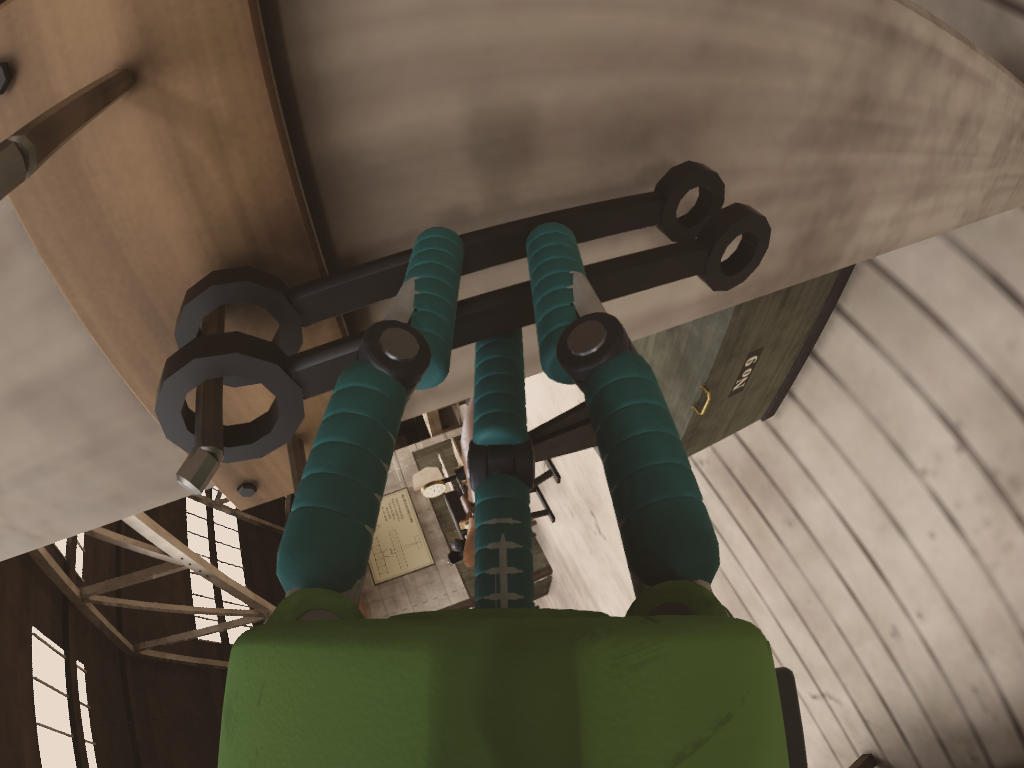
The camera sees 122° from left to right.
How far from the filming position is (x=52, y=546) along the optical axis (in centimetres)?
419.3

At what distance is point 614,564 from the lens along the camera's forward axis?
4.05m

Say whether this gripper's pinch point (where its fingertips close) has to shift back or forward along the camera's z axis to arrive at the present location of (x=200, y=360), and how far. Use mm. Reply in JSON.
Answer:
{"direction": "back", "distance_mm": 34}

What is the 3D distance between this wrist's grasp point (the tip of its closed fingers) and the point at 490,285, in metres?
0.08

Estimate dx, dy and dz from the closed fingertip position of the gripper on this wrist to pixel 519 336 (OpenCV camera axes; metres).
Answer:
(0.006, 0.010, 0.010)

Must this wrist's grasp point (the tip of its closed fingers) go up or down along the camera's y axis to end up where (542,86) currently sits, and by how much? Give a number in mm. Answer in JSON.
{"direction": "up", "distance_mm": 81}

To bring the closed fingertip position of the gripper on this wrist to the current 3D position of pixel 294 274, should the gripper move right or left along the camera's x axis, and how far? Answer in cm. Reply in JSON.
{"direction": "left", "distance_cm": 6.7}

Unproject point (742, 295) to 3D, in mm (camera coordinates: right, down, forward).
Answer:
(156, -60, 296)

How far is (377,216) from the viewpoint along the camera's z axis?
0.16m

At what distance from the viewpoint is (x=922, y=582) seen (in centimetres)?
109.9

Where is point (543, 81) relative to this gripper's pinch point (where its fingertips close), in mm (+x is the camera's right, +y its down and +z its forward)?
(15, -82, 18)

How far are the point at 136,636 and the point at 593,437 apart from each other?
9493mm

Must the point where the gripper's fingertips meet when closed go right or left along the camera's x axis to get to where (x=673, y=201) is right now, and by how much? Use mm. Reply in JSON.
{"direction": "right", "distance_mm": 63}

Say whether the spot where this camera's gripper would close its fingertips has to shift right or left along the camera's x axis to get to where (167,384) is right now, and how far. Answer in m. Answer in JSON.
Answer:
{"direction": "left", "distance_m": 0.077}

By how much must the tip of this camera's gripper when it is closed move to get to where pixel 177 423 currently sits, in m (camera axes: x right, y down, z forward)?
(-0.081, 0.034, -0.026)

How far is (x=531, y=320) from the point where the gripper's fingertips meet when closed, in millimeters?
13

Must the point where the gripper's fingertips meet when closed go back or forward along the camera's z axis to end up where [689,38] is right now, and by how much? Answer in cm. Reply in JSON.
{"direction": "forward", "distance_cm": 2.1}

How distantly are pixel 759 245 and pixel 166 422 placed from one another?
192mm

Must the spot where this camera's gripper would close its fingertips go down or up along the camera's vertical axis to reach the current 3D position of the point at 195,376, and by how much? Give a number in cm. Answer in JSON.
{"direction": "down", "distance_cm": 2.2}

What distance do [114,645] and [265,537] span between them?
6410mm
